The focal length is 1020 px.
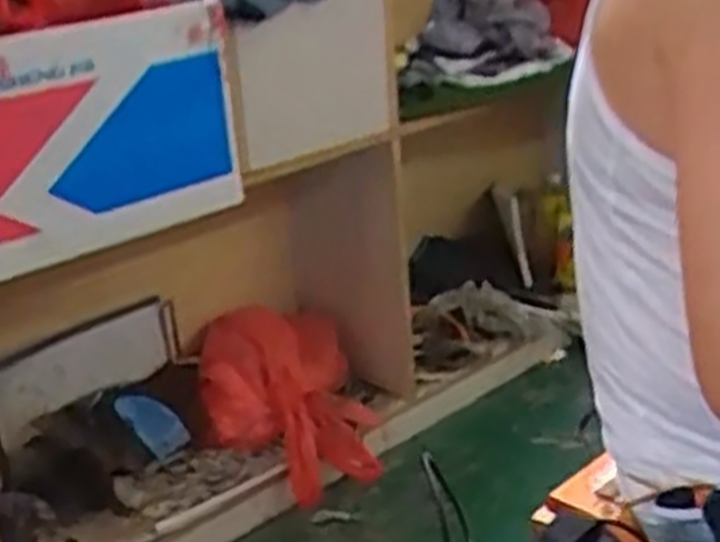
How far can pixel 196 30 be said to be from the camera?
119.8 centimetres

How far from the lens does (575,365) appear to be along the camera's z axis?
2045mm

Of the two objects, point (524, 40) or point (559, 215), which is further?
point (559, 215)

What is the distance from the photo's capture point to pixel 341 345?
191.9 centimetres

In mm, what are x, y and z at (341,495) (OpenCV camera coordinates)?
(-33, 395, 1773)

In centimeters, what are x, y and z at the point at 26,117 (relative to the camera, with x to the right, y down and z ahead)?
(-37.0, -17.0, 111.8)

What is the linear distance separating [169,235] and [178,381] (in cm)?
58.2

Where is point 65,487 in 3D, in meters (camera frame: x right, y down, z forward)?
(-0.462, 0.339, 1.564)

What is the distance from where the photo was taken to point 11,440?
162.1 cm

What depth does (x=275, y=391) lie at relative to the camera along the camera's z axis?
5.512ft

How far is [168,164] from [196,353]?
2.117ft

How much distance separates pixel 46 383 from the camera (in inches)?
64.05

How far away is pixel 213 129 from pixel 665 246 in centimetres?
66.8

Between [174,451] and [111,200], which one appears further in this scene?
[174,451]

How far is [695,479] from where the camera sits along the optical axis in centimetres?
79.6

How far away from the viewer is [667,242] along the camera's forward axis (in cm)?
72.1

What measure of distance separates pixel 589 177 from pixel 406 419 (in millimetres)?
1187

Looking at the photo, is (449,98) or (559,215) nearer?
(449,98)

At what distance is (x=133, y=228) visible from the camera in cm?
122.2

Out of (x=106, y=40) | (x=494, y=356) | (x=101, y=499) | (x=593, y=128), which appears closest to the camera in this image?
(x=593, y=128)

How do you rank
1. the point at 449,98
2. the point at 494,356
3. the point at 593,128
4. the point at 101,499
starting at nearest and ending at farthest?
the point at 593,128 < the point at 101,499 < the point at 449,98 < the point at 494,356

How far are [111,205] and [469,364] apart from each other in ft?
3.170

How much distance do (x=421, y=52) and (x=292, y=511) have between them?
2.838 feet
